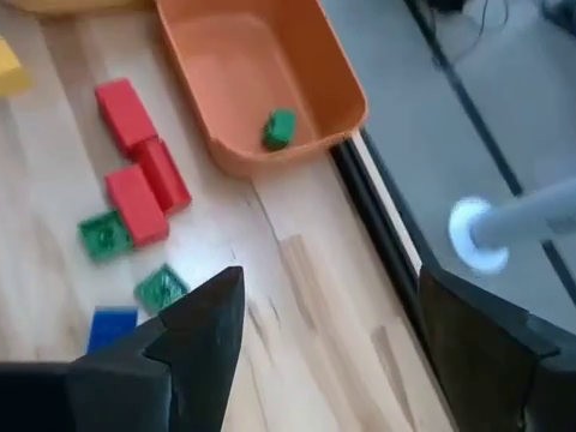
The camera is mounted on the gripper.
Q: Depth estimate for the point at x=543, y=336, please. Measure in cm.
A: 6.4 cm
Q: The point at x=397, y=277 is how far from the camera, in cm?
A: 39.5 cm
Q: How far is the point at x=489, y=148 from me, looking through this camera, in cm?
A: 177.2 cm
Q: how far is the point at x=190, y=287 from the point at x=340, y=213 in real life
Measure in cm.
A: 16.8 cm
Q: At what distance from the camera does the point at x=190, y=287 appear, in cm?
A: 33.8 cm
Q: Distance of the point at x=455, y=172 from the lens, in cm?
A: 166.0 cm
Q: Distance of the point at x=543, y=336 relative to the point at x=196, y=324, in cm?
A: 6.1 cm
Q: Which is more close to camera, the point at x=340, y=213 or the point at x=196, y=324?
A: the point at x=196, y=324
